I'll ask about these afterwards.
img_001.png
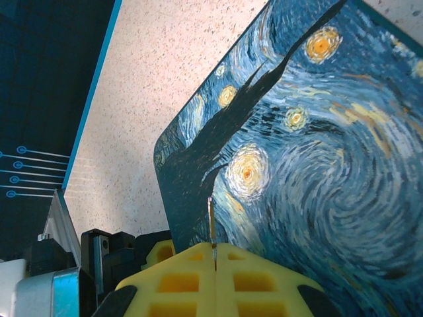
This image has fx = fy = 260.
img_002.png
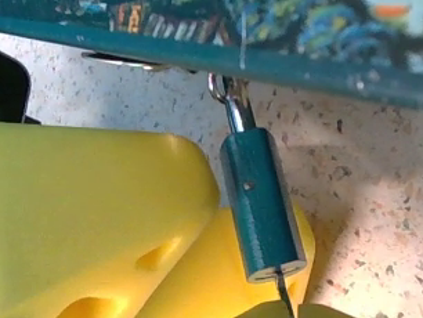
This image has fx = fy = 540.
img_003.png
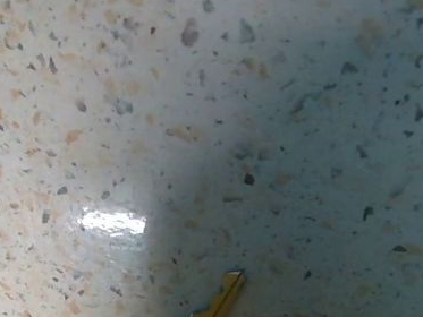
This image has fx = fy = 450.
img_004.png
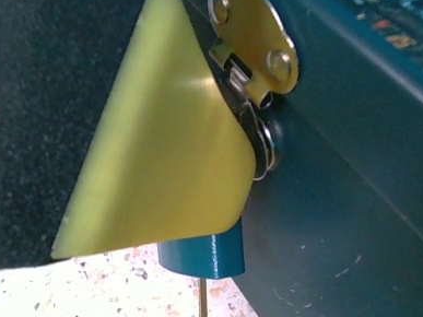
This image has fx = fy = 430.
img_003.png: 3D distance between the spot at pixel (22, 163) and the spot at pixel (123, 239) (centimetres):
2.7
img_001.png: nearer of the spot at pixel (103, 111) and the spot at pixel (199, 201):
spot at pixel (199, 201)
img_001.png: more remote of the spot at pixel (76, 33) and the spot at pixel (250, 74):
spot at pixel (76, 33)
